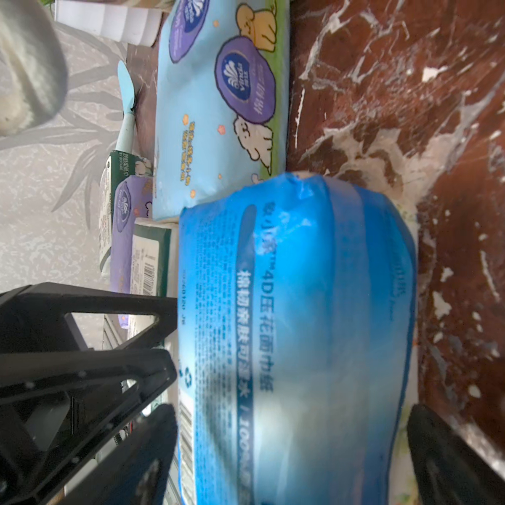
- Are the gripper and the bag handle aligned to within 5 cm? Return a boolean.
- False
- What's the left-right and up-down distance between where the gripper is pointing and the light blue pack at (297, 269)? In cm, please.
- 0.2 cm to the right; 4.9 cm up.
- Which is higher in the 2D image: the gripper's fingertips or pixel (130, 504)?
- The gripper's fingertips.
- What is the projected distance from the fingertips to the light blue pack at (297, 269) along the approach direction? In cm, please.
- 0.7 cm.
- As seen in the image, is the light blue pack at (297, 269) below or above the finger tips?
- Above.
